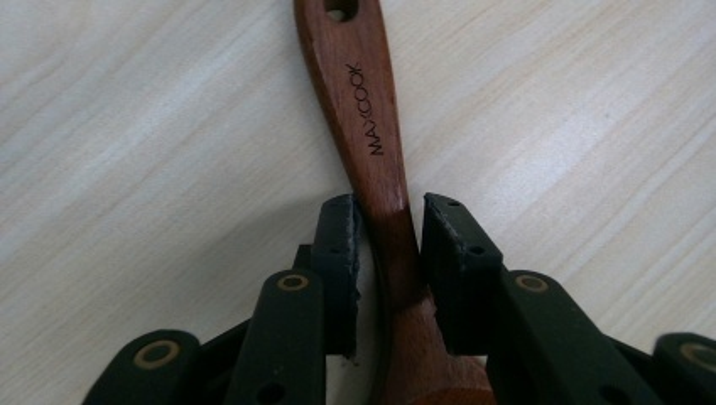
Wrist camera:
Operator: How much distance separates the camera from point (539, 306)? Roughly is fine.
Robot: That's 0.06m.
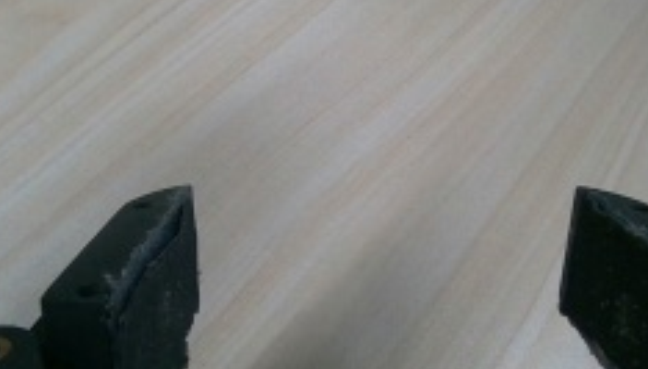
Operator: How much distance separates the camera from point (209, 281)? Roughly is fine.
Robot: That's 0.15m.
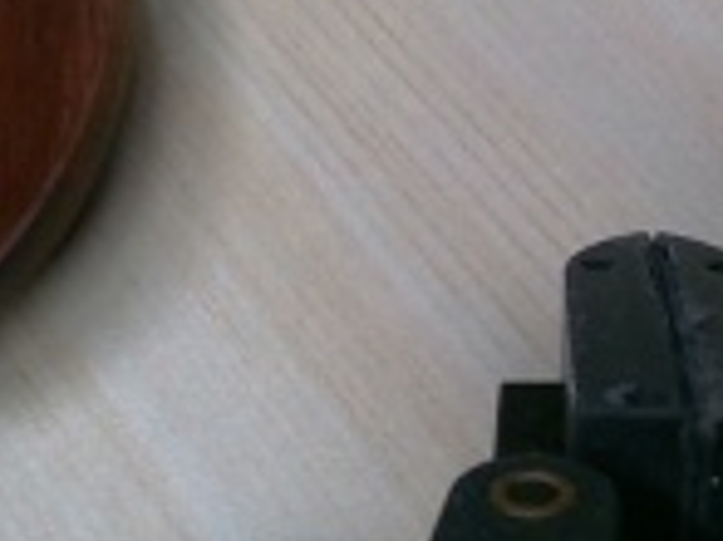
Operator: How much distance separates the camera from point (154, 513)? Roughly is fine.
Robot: That's 0.12m.
